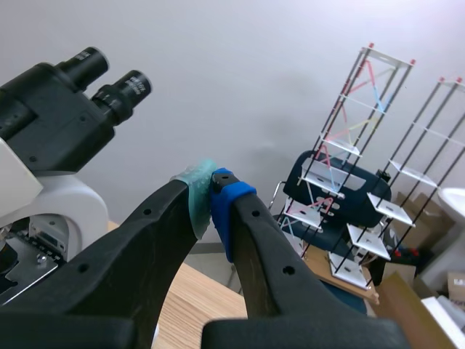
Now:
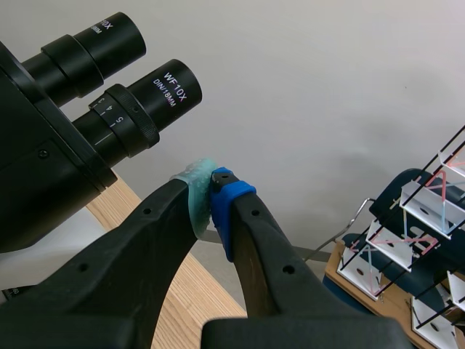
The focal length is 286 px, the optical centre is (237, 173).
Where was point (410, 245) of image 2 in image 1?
[318, 211]
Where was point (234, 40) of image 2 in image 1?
[142, 63]
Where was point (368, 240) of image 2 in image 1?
[285, 212]
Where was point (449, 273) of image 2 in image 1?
[348, 224]
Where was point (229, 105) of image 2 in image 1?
[146, 121]
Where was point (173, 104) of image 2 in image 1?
[138, 93]
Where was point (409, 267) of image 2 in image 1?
[319, 226]
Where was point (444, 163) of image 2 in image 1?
[323, 139]
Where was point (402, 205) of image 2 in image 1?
[303, 178]
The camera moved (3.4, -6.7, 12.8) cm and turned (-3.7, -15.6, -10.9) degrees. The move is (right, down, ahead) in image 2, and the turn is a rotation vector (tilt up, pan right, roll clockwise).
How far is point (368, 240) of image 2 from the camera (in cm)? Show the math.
Match in image 1: (285, 212)
Lens distortion: small
Corrected for the turn = (285, 212) rotated by (3.7, 15.6, 10.9) degrees = (362, 213)
Shift in y = 213 - 240 = -27 px
Pixels from centre = 213 - 173 = 40 px
Depth = (focal length * move down - pixels from centre * move ahead) / shift = (286 * (-6.7) - 40 * 12.8) / (-27) = (-1916.2 - 512) / (-27) = -2428.2 / (-27) = 89.9 cm
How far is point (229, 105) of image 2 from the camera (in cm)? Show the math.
Match in image 1: (146, 121)
Lens distortion: small
Corrected for the turn = (146, 121) rotated by (3.7, 15.6, 10.9) degrees = (238, 96)
Shift in x = 238 - 229 = 9 px, too small to triangulate
Estimated depth: about 105.0 cm
